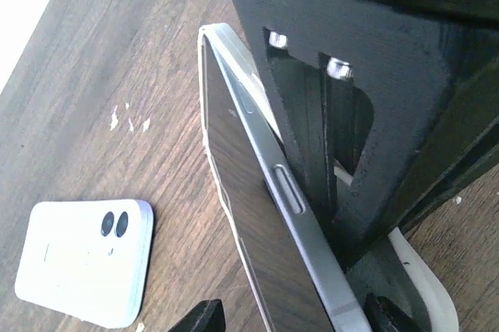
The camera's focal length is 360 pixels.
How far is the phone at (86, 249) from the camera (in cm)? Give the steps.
True span ≈ 7.4 cm
Edges: (73, 315), (96, 201)
Apparent span = √((96 − 73)² + (315 − 201)²) = 116 px
Depth = focal length × true span ÷ apparent span = 360 × 7.4 ÷ 116 = 23.0 cm
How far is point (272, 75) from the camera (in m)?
0.09
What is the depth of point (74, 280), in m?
0.23
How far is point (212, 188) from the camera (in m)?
0.20
